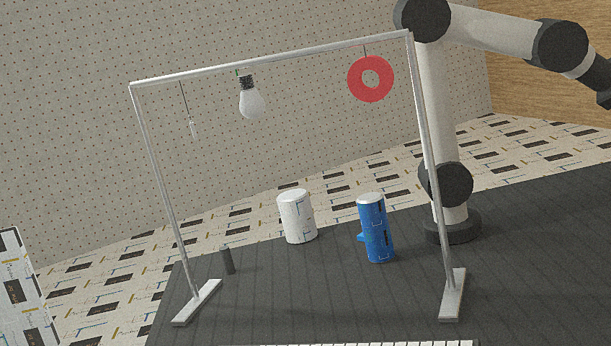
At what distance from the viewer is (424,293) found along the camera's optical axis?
3.458 feet

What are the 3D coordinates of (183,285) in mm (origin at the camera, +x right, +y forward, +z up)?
(-261, 1306, -241)

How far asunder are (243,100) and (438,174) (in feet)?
1.34

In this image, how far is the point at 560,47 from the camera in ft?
3.47

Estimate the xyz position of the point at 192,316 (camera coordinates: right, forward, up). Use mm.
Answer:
(-213, 1158, -272)

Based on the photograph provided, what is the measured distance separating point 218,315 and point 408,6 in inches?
26.03

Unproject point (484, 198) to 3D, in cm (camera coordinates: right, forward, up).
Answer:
(40.7, 139.1, -5.8)

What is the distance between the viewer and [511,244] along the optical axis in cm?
115.6

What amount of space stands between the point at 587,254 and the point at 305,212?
0.58m

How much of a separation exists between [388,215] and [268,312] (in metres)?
0.43

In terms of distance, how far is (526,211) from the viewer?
1.28m

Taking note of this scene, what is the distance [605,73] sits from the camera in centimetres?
111.1

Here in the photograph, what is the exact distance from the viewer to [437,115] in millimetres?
1149

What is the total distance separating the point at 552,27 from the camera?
1.05 metres

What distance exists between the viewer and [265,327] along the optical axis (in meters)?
1.06

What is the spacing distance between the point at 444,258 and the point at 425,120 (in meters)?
0.23

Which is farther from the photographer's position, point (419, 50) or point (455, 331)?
point (419, 50)

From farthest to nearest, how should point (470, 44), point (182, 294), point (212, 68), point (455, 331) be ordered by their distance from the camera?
point (182, 294), point (470, 44), point (212, 68), point (455, 331)

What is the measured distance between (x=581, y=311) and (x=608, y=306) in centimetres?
3.8

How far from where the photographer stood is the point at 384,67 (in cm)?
92.8

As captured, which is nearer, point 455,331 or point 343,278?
point 455,331

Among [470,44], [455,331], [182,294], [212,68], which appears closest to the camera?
[455,331]

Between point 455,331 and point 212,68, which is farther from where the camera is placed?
point 212,68
